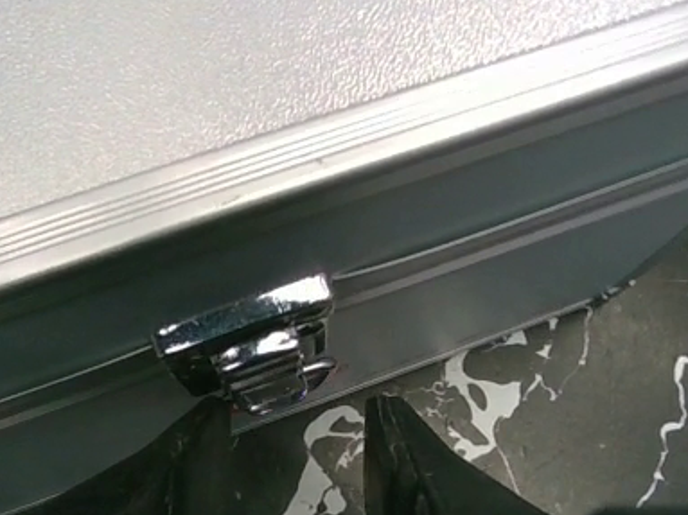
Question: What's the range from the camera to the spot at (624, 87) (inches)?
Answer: 3.8

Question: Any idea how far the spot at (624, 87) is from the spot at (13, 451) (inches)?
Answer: 5.2

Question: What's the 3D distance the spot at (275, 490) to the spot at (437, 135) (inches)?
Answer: 6.3

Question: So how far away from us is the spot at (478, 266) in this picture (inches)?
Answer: 5.7

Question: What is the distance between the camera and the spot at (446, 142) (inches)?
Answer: 3.7

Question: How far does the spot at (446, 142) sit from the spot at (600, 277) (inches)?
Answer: 5.0

